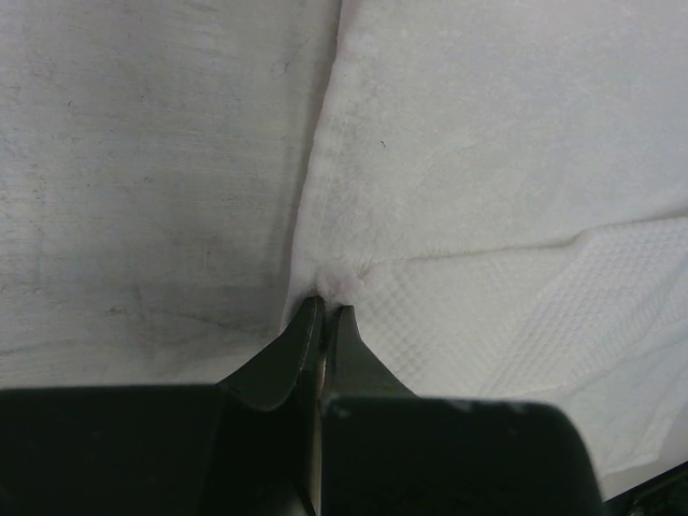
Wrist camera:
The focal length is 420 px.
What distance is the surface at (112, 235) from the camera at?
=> 4.6 in or so.
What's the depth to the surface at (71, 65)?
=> 3.8 in.
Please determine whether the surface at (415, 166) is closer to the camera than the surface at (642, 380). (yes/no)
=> Yes
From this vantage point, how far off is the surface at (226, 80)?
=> 4.4 in, roughly.
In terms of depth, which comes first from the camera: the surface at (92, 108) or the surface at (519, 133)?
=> The surface at (92, 108) is nearer.
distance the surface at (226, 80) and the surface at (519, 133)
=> About 4.4 in apart.
